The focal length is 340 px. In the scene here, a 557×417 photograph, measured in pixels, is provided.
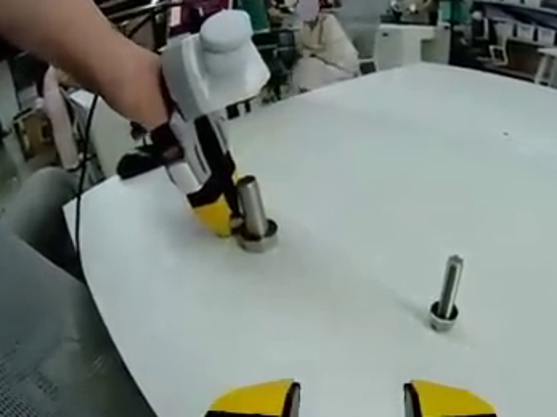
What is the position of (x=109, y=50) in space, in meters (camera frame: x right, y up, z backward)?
(-0.141, 0.128, -0.230)

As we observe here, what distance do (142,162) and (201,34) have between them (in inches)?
14.54

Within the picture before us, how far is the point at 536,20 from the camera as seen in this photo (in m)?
3.271

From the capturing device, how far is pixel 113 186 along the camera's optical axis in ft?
1.731

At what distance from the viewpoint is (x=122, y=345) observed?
242 mm

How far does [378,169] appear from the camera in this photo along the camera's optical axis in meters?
0.411

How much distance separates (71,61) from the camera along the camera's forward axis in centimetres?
22.2

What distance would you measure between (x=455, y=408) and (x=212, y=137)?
0.302 m

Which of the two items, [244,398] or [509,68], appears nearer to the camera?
[244,398]

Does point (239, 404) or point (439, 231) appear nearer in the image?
point (239, 404)

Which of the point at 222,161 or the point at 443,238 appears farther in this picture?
the point at 222,161

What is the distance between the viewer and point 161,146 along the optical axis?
274 millimetres

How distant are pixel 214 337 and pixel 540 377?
0.757 feet

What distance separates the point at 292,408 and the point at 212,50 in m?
0.226

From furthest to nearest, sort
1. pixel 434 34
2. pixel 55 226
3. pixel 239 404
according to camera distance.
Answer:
pixel 434 34, pixel 55 226, pixel 239 404

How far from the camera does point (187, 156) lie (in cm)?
27.8

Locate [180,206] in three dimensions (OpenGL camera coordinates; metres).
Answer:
(-0.125, 0.004, -0.419)

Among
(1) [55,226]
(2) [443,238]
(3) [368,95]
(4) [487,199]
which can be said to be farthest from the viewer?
(3) [368,95]

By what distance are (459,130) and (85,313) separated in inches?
22.67

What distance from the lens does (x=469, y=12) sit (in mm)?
3491

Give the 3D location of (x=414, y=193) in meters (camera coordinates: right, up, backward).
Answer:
(0.149, 0.018, -0.351)

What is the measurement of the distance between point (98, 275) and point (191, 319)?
0.149 meters

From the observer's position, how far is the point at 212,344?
23.2 centimetres
